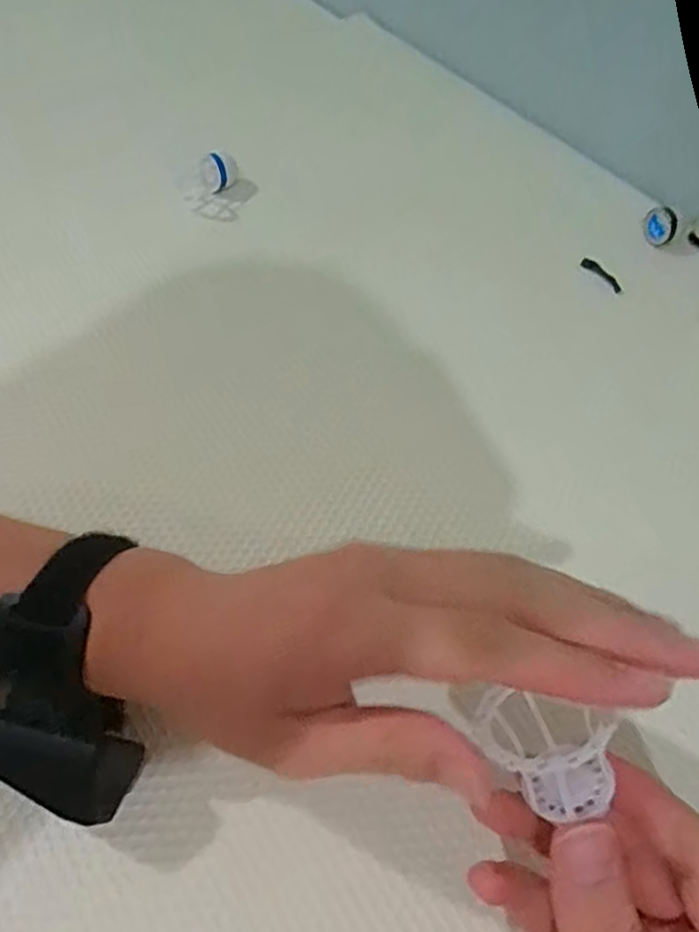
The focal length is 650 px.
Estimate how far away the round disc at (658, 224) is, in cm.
48.1
